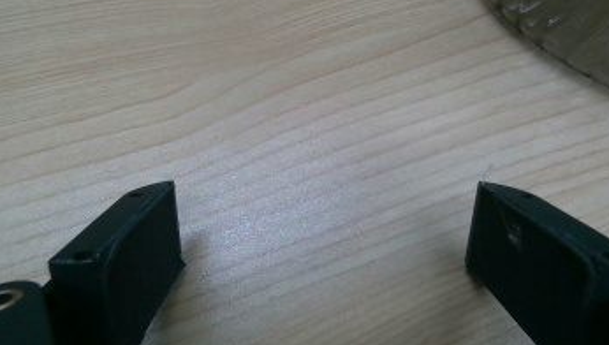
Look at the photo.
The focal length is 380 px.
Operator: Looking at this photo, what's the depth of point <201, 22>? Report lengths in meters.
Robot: Maybe 0.161 meters.
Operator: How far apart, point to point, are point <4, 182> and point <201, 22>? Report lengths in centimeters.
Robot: I get 9.6 centimeters.
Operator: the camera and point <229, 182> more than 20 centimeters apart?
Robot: nope
